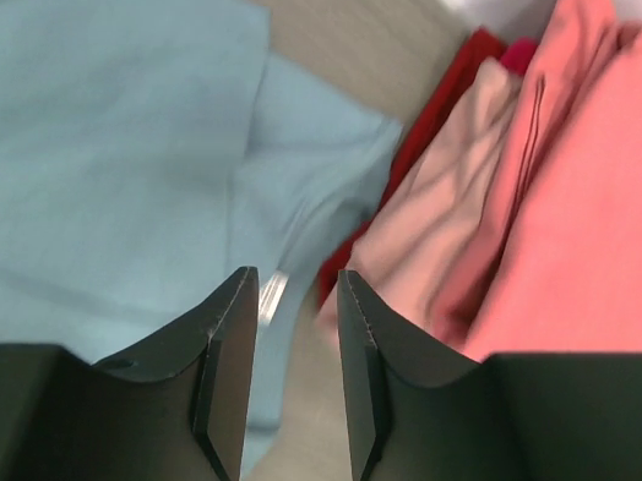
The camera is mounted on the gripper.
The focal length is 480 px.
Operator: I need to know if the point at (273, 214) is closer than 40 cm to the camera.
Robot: Yes.
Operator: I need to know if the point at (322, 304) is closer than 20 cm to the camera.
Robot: No.
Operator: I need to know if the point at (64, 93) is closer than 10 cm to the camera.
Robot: No.
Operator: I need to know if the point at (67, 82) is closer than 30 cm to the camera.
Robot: Yes.
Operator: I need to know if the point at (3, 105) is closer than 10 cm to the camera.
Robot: No.
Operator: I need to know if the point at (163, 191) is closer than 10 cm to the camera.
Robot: No.
